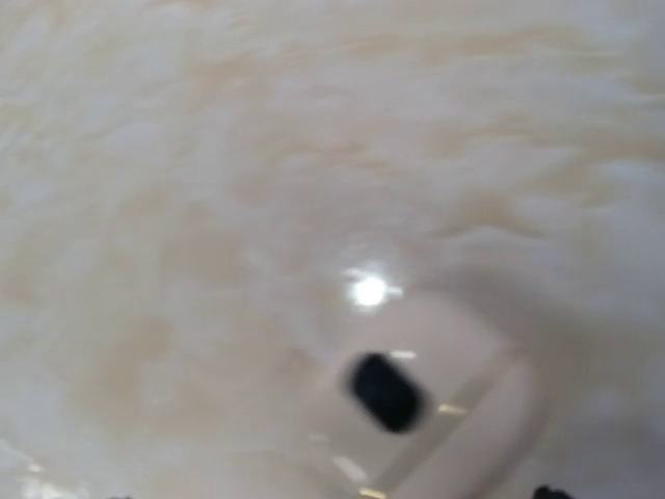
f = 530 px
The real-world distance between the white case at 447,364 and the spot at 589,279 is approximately 1.7 inches.
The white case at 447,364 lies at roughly 5.1 inches from the camera.
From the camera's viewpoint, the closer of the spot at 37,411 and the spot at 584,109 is the spot at 584,109.
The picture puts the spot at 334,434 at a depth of 5.3 inches.
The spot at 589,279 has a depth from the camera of 5.0 inches.
